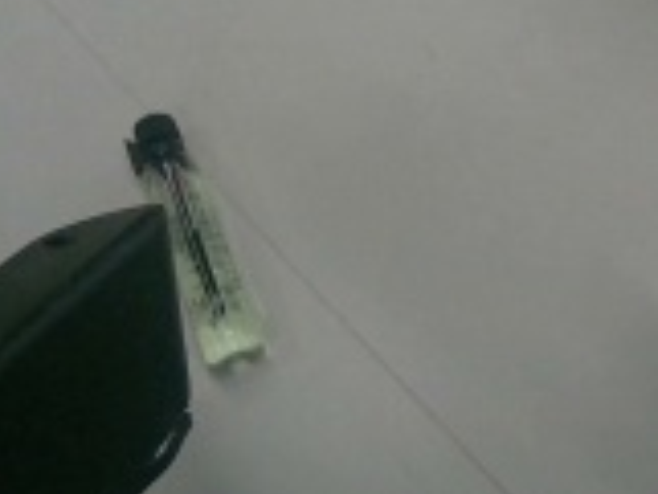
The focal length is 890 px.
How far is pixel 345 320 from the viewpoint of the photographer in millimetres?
165

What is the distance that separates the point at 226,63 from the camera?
0.19 meters

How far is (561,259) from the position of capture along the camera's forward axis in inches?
6.17

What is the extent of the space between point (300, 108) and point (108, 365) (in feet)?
0.35

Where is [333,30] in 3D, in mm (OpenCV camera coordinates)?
(1, -45, 185)

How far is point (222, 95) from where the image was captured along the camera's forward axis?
0.19 m

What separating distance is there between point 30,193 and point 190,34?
4.4 cm

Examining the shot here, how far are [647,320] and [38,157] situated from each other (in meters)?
0.12

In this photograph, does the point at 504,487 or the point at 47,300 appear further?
the point at 504,487

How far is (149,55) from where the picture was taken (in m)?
0.20

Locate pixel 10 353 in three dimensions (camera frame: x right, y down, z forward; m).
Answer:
(-0.022, 0.008, 0.071)

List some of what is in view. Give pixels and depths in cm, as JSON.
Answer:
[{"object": "tube", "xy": [206, 255], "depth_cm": 17.0}]

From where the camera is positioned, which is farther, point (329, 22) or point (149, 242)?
point (329, 22)

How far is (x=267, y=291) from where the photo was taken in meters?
0.17

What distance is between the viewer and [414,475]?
15.3 centimetres

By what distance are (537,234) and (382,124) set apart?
0.04m

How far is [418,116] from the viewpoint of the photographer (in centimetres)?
17.4

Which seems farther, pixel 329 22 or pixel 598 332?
pixel 329 22
